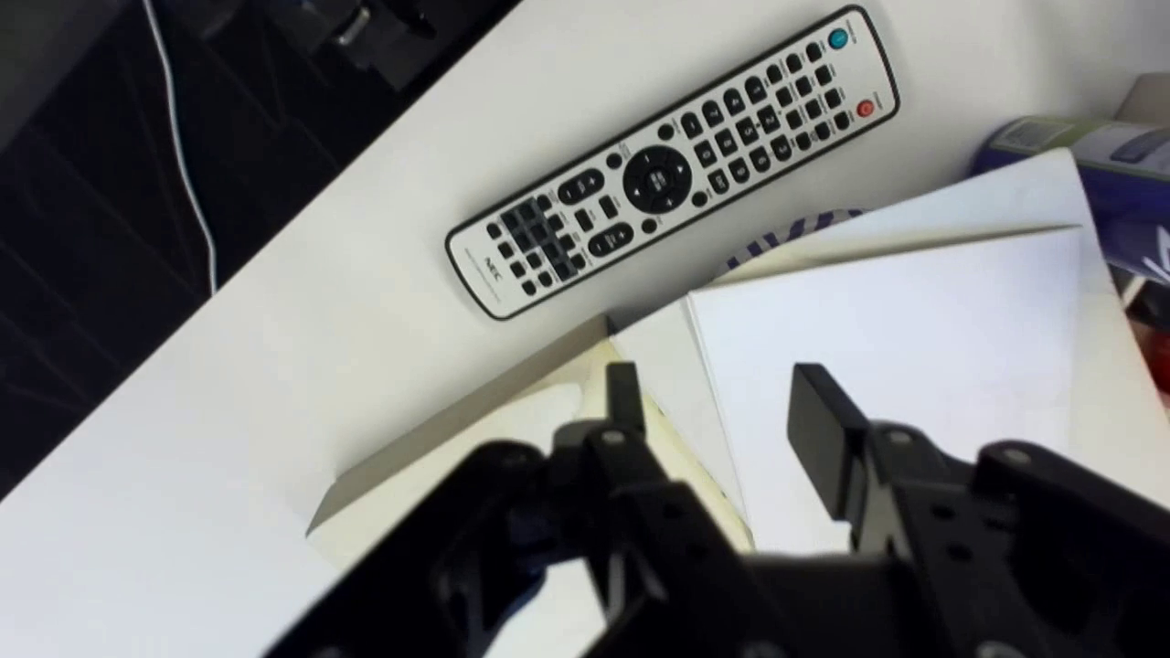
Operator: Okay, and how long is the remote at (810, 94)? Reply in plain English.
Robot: It measures roughly 21.2 centimeters.
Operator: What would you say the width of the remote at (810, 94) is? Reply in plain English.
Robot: I'd estimate 4.9 centimeters.
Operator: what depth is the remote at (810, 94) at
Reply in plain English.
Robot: Around 29.2 centimeters.
